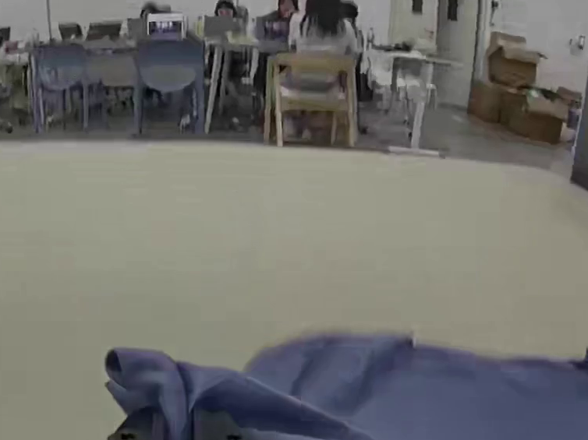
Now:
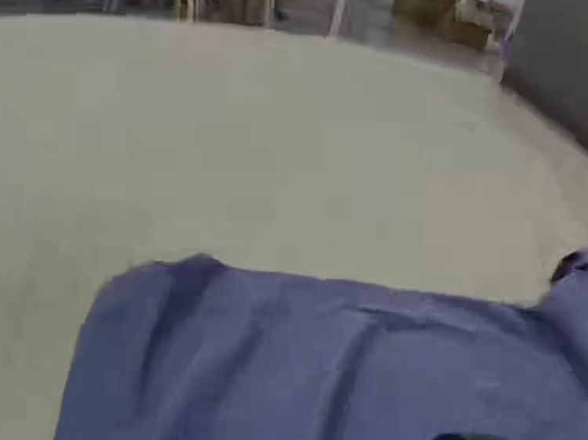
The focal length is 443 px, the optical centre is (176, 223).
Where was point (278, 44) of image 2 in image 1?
[362, 159]
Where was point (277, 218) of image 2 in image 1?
[380, 310]
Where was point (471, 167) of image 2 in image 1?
[540, 257]
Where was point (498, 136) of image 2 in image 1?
[566, 226]
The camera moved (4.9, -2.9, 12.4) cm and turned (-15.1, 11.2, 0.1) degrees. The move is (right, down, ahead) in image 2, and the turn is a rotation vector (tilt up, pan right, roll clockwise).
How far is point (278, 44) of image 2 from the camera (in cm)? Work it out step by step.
Match in image 1: (362, 159)
Lens distortion: too large to triangulate
Estimated depth ~ 99.4 cm
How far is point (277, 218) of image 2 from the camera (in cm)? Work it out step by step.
Match in image 1: (380, 310)
Lens distortion: too large to triangulate
Estimated depth ~ 46.2 cm
